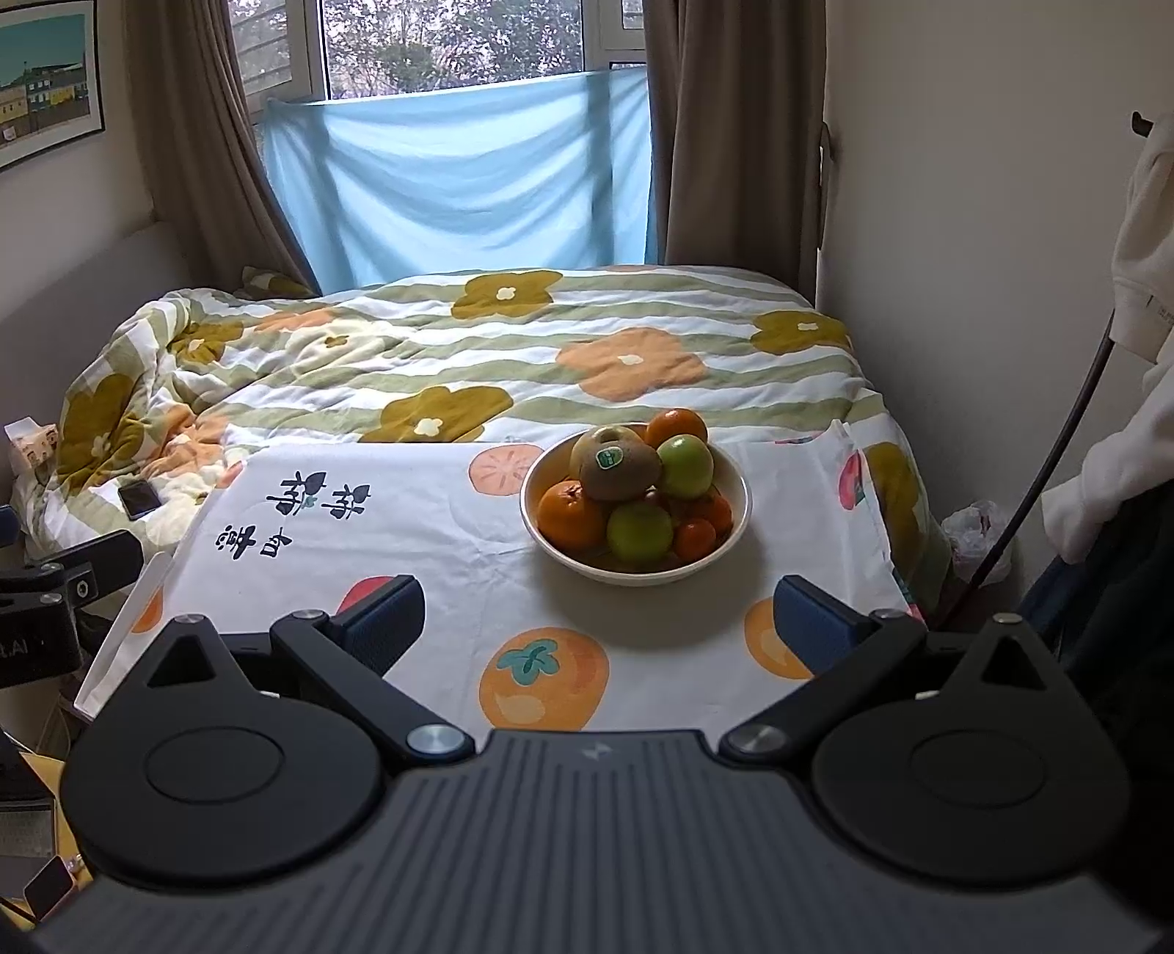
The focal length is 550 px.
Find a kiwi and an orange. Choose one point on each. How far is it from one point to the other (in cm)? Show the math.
Kiwi: at (621, 468), depth ≈ 41.7 cm
Orange: at (572, 521), depth ≈ 42.5 cm
Offset in the image plane ≈ 5.6 cm
Depth offset = 42.5 − 41.7 = 0.8 cm
Straight-line distance = √(offset in the image plane² + depth offset²) = √(5.6² + 0.8²) = 5.7 cm
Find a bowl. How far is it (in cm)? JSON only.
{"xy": [739, 505], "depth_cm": 45.8}
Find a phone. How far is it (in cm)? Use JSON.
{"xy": [136, 494], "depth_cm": 79.8}
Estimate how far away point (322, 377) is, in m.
1.096
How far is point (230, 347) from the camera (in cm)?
116.6
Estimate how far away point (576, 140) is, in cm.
149.9
